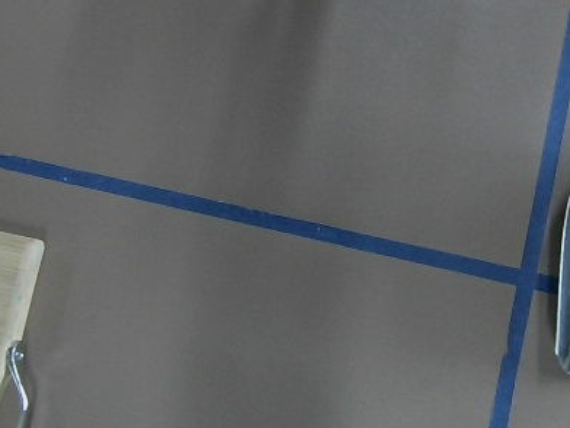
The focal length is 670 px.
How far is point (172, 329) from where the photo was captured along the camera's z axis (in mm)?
416

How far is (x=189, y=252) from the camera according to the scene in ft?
1.370

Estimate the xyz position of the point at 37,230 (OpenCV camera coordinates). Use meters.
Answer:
(-0.155, 0.010, 0.428)

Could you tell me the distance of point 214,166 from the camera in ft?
1.373

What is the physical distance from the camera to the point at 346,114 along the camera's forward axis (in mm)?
411

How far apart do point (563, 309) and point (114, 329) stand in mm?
264

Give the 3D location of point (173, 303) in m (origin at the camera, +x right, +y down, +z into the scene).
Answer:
(-0.068, 0.054, 0.417)

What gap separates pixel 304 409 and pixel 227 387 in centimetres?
4.8

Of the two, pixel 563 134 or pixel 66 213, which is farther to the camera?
pixel 66 213

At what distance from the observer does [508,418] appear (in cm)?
39.3

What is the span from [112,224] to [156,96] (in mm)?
85

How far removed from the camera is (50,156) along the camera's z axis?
0.430 meters

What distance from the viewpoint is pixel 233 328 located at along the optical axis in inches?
16.24

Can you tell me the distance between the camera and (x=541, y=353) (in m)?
0.393

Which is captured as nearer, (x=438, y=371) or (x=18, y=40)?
(x=438, y=371)

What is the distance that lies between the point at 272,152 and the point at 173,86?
0.250 ft

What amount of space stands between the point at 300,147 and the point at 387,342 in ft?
0.421

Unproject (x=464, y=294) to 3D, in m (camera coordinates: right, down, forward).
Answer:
(0.106, 0.048, 0.399)

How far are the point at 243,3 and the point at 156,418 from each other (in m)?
0.261

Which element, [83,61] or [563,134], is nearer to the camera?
[563,134]

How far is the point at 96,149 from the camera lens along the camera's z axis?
0.427 m
